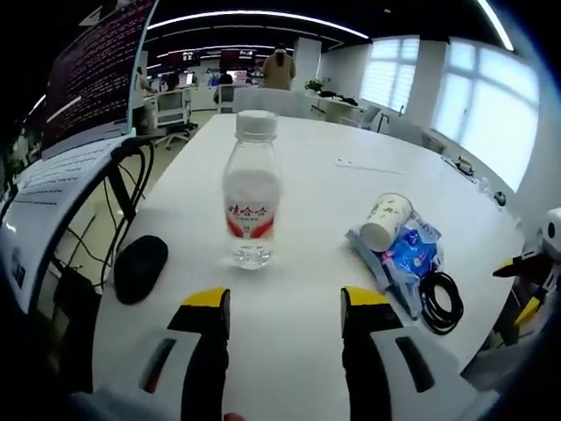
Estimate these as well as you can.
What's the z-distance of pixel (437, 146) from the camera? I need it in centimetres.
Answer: 180.4 cm
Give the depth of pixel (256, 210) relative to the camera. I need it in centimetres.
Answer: 15.3 cm
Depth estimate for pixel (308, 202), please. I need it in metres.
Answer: 0.341 m
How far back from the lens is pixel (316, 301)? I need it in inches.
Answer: 7.6 in
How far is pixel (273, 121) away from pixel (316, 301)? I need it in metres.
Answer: 0.189 m
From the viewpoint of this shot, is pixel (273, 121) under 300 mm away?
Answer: Yes
